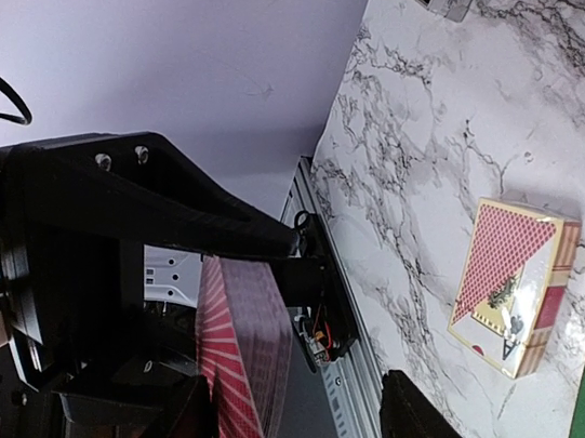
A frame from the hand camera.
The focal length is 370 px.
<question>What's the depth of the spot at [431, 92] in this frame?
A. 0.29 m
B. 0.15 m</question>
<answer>A.</answer>
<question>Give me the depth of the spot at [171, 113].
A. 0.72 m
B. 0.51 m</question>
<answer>B.</answer>
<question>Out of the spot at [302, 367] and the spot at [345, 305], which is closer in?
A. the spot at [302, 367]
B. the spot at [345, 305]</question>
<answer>B.</answer>
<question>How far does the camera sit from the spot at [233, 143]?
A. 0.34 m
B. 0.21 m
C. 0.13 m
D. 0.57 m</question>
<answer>D.</answer>
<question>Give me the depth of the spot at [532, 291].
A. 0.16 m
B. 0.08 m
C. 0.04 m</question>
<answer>A.</answer>
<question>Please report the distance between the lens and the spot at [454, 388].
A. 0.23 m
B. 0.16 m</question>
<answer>A.</answer>
